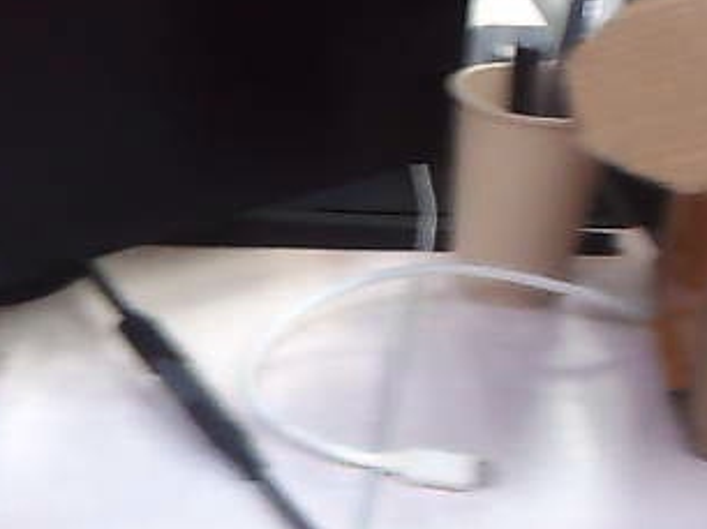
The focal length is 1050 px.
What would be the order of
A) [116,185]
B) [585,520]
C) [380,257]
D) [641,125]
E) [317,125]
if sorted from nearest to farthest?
[641,125], [585,520], [116,185], [317,125], [380,257]

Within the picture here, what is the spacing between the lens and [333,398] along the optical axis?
40.2 cm

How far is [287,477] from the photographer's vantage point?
36.0 cm

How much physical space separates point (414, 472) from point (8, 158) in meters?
0.174

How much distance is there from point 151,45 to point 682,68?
0.571 ft

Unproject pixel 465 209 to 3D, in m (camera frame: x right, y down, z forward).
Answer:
(0.050, -0.024, 0.468)

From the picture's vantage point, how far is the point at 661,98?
324 millimetres

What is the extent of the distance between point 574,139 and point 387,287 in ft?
0.359

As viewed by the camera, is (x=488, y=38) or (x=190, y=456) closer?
(x=190, y=456)

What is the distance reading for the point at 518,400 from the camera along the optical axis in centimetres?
40.9

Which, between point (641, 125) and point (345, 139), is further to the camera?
point (345, 139)

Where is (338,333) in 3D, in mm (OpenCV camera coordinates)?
(-6, 30, 445)

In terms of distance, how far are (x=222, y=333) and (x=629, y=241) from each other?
0.223 meters

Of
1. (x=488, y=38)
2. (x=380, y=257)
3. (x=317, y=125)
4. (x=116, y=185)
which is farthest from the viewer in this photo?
(x=488, y=38)

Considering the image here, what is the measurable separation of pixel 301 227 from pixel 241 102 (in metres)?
0.121

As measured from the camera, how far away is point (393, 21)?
1.410 feet

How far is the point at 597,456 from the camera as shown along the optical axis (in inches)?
15.04

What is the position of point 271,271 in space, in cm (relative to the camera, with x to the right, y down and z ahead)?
(-3.8, 0.3, 48.8)

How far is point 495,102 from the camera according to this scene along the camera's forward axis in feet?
1.529

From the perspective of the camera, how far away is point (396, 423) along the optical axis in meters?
0.391

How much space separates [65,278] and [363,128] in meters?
0.147

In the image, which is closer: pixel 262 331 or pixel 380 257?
pixel 262 331

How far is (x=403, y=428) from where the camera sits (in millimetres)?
389
